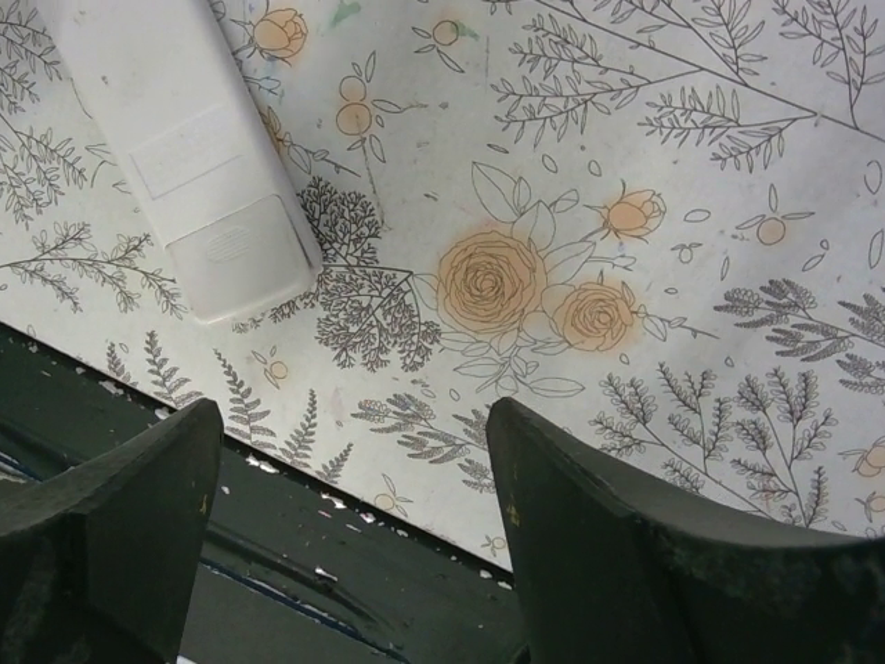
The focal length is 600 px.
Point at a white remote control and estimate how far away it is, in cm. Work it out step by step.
Position in the image: (141, 47)
Edges: (124, 170), (254, 105)
Size in the image = sqrt((254 - 124)^2 + (170 - 105)^2) = 145 px
Real size: about 5.3 cm
Depth = focal length * real size / size in the image = 600 * 5.3 / 145 = 21.9 cm
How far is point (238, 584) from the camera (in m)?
0.28
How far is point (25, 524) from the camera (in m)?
0.07
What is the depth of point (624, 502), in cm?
8.1
